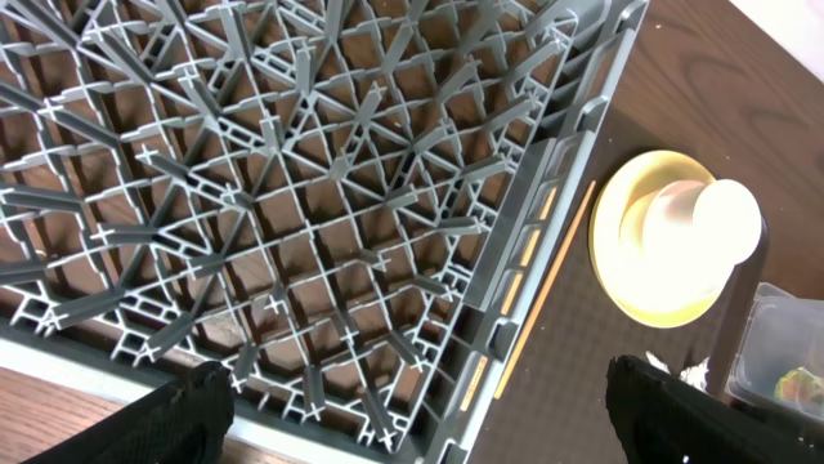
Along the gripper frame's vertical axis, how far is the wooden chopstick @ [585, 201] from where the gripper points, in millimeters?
Go 88 mm down.

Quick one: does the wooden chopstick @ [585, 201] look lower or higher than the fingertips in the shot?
In the shot, the wooden chopstick @ [585, 201] appears higher than the fingertips.

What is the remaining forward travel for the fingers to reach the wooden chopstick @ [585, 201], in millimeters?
329 mm in the pointing direction.

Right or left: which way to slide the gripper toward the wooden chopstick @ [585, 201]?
Right for the wooden chopstick @ [585, 201].

